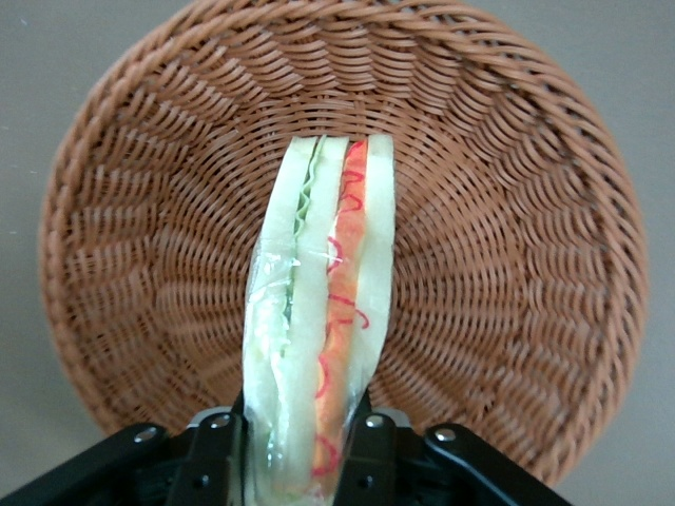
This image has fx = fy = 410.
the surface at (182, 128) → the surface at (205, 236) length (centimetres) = 6.1
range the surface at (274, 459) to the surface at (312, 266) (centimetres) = 6.4
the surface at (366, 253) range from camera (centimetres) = 15.3
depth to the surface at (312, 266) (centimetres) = 14.7
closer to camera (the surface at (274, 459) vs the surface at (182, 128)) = surface at (274, 459)
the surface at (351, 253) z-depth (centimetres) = 15.1
